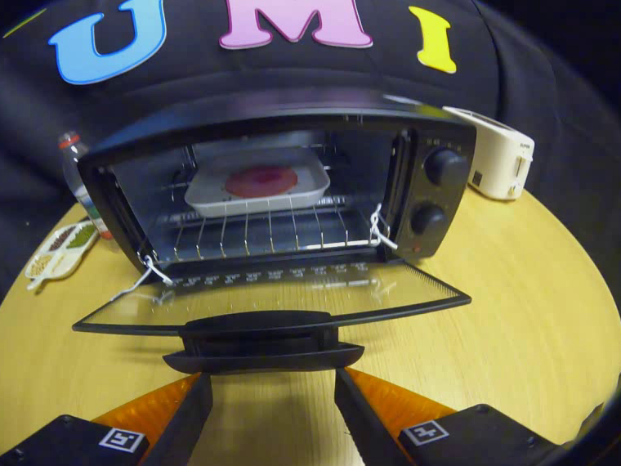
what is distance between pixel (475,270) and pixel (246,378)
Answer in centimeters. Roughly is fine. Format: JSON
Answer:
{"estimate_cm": 31}
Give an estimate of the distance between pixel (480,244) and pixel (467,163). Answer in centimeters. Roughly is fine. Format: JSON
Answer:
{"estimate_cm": 20}
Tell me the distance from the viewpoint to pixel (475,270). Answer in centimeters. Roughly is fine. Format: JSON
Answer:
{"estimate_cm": 29}
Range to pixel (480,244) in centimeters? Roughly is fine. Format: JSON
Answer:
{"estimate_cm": 34}
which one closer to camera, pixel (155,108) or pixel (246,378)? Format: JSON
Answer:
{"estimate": "pixel (246,378)"}
